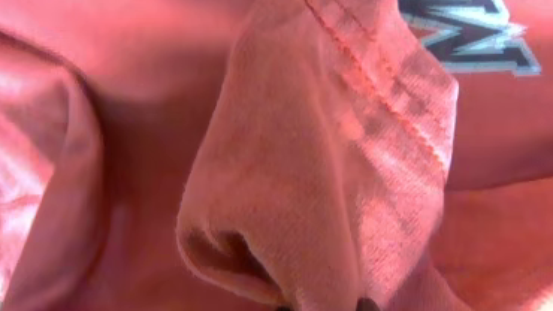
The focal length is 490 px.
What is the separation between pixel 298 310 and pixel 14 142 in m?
0.13

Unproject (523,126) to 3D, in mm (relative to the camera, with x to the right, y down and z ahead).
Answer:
(98, -12, 183)

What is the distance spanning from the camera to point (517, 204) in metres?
0.19

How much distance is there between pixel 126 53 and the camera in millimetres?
162

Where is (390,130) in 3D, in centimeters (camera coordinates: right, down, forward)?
(2.6, -0.6, 10.9)

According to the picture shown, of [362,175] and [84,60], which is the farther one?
[84,60]

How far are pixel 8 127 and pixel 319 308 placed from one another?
0.13 metres

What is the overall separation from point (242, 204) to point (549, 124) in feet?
0.48

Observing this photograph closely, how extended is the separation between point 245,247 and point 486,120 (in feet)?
0.40

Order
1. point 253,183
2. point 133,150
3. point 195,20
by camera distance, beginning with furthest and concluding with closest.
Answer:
1. point 133,150
2. point 195,20
3. point 253,183

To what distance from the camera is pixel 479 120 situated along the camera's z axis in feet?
0.59

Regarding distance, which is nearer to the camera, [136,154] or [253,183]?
[253,183]

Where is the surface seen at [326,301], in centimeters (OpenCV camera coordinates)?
(0.9, 2.7, 8.9)

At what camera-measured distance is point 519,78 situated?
0.564 ft

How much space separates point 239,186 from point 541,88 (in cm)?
13.6

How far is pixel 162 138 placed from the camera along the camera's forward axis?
0.18m

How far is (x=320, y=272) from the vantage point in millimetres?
91

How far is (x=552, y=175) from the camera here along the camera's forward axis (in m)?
0.20

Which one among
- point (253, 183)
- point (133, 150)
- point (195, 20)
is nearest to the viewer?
point (253, 183)

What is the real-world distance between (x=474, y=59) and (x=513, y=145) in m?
0.04

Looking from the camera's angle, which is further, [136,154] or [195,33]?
[136,154]

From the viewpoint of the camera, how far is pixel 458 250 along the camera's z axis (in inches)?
7.49

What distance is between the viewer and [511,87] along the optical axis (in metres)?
0.17
